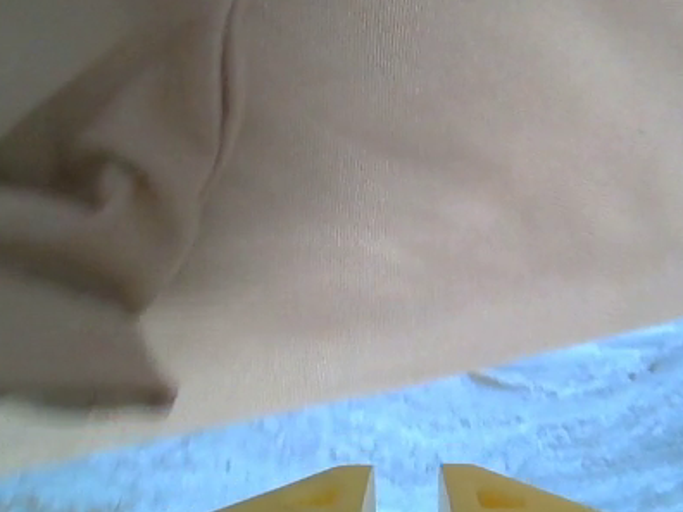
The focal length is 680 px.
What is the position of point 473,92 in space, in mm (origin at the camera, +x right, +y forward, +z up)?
(22, 112, 27)

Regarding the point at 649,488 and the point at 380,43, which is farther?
the point at 649,488

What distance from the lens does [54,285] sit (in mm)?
88

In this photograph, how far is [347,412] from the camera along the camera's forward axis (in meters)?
0.146

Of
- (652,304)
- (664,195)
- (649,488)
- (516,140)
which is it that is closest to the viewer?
(516,140)

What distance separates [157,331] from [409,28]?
6.3cm

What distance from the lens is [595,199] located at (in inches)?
5.46

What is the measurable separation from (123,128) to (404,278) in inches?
2.37

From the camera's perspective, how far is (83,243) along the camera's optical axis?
8.8 cm

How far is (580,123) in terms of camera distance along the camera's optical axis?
0.125 meters

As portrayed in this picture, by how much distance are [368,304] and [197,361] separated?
3.3 centimetres

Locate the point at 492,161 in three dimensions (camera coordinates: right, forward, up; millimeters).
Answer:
(28, 122, 17)

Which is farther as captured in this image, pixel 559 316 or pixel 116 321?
pixel 559 316

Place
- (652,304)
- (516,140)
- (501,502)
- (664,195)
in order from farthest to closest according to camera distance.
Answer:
1. (652,304)
2. (664,195)
3. (516,140)
4. (501,502)

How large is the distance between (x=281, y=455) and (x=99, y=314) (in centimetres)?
6.8

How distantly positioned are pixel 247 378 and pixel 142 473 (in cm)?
2.8

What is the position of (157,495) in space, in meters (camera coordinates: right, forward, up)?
(-0.036, 0.137, -0.047)

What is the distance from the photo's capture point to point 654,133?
0.442ft

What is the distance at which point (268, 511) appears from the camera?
7.6cm

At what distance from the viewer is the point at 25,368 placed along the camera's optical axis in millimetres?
81

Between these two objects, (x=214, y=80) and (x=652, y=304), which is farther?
(x=652, y=304)

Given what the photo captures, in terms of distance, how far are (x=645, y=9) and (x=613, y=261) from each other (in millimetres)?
60

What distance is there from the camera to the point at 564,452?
0.197 meters
